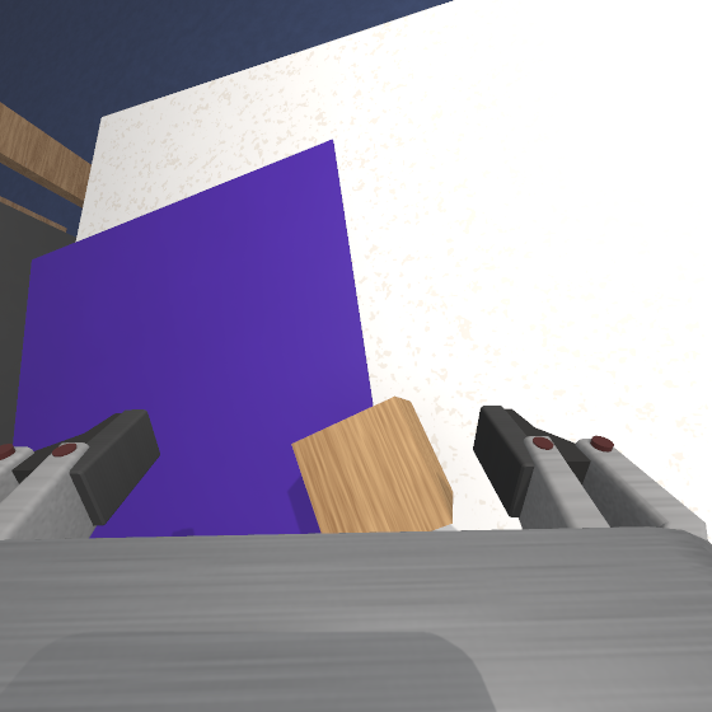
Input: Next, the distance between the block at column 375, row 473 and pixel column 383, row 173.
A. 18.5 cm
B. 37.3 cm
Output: A. 18.5 cm
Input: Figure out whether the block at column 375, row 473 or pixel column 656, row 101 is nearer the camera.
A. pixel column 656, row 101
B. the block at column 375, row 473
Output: B. the block at column 375, row 473
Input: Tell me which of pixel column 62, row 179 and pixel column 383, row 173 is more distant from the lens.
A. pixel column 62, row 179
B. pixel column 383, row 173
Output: A. pixel column 62, row 179
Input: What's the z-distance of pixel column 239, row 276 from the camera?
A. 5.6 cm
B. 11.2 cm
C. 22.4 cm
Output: C. 22.4 cm
